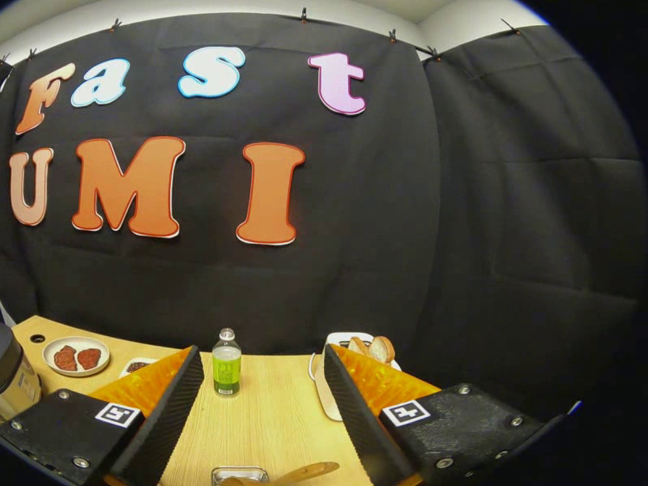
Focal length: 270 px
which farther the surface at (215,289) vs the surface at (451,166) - The surface at (451,166).
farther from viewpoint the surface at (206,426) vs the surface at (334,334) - The surface at (334,334).
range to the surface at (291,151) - 0.685 meters.
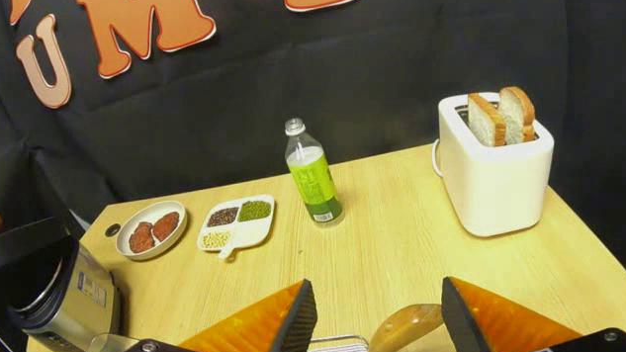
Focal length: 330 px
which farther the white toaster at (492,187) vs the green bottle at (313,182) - The green bottle.
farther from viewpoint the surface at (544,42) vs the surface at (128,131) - The surface at (128,131).
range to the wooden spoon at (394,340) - 0.168 meters.
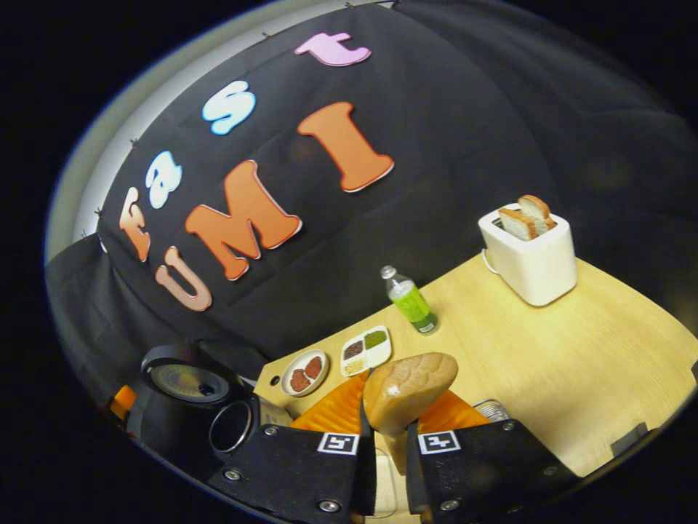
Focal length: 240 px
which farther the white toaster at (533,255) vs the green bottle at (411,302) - The green bottle.
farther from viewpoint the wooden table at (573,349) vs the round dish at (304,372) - The round dish.
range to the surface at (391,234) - 0.687 meters.
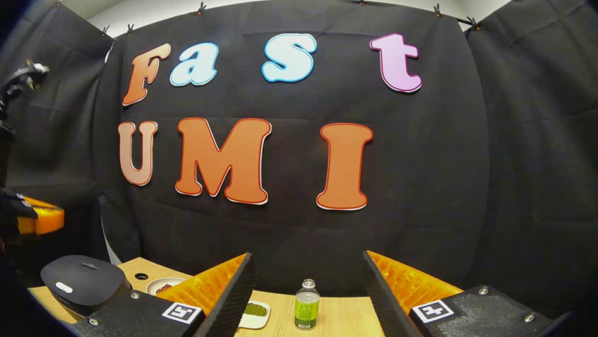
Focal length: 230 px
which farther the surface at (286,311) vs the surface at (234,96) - The surface at (234,96).
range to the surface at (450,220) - 0.667 meters.
